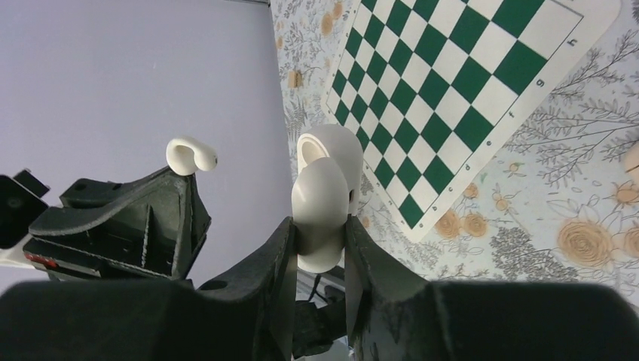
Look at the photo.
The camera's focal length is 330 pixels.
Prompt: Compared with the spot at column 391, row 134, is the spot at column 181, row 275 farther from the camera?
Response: nope

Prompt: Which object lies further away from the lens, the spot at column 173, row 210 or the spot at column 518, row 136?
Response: spot at column 518, row 136

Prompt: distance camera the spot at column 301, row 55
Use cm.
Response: 68.4

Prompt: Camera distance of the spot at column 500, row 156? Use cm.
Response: 33.4

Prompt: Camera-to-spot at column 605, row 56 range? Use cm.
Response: 25.0

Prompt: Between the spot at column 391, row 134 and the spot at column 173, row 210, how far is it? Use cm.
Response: 34.5

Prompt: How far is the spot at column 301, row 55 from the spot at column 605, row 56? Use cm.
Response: 53.6

